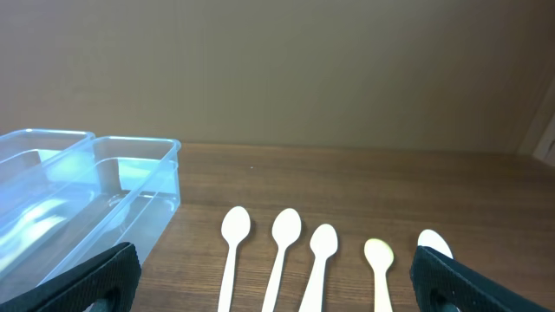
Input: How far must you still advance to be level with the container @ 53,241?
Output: About 20.1 centimetres.
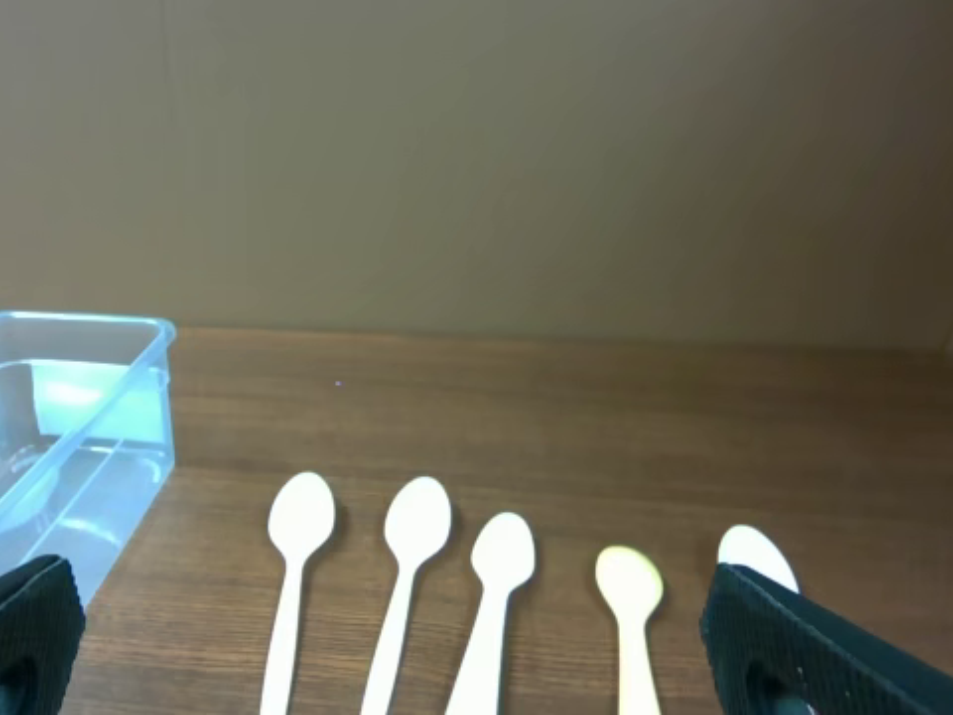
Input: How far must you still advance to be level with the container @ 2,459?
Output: About 28.9 centimetres.
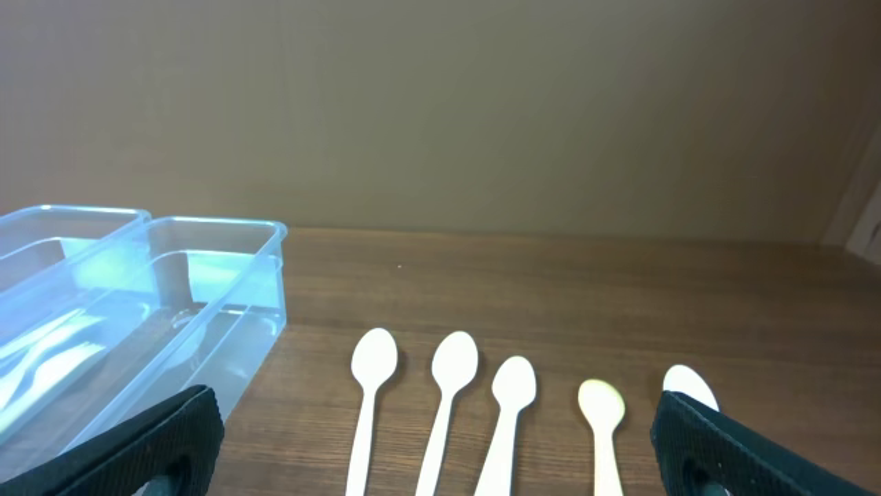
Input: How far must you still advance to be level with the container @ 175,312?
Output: About 30.0 centimetres.
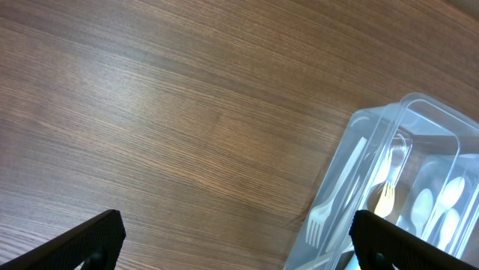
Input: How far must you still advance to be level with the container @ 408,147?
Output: About 24.5 centimetres.
